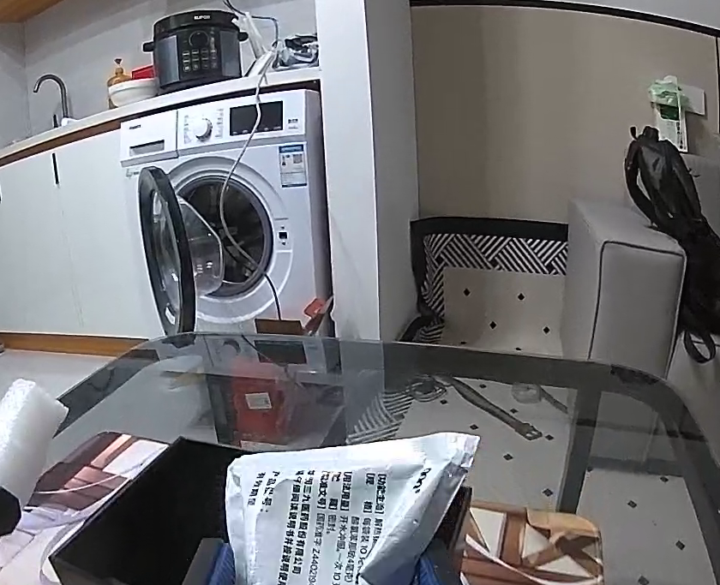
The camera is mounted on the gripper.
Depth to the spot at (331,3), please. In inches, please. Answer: It's 46.9 in away.
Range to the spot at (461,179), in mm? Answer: Maybe 1757 mm.
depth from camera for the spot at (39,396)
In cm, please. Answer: That's 18.2 cm.
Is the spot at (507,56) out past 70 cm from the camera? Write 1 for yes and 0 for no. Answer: 1
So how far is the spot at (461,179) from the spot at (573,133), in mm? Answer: It's about 422 mm.
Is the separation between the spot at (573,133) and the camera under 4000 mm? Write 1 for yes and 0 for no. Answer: 1
